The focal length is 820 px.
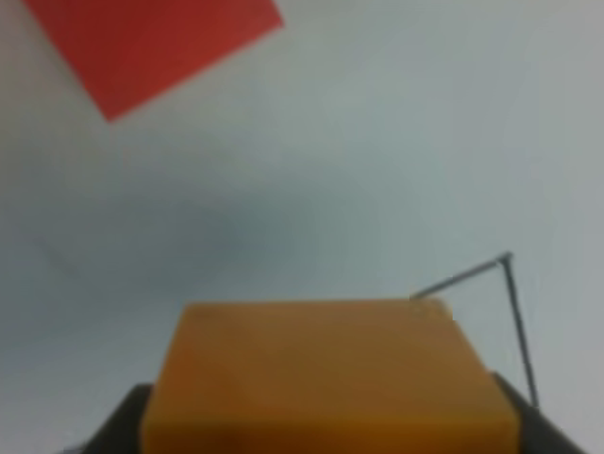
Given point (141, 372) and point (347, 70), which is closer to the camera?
point (347, 70)

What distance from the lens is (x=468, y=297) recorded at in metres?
0.261

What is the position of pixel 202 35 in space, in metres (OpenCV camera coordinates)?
(-0.019, -0.036, 0.153)

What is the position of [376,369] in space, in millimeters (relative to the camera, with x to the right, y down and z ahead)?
(9, 18, 106)

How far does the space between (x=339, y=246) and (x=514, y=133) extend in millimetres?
59

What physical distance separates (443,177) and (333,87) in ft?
0.151

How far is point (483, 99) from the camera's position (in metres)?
0.225

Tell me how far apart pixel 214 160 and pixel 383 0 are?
58 mm

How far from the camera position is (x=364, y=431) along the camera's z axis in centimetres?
9.1

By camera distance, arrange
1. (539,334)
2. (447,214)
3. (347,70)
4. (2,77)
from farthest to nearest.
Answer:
(539,334) > (447,214) > (347,70) > (2,77)

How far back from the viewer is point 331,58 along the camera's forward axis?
0.678ft

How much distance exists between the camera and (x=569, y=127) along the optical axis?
0.780 ft

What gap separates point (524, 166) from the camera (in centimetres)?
24.1

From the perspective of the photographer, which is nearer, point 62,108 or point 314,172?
point 62,108

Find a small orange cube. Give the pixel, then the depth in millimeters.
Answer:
(329,414), 92 millimeters

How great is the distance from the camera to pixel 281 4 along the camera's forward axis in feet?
0.642

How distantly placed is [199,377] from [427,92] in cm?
13.8

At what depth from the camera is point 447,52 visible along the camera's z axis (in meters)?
0.215
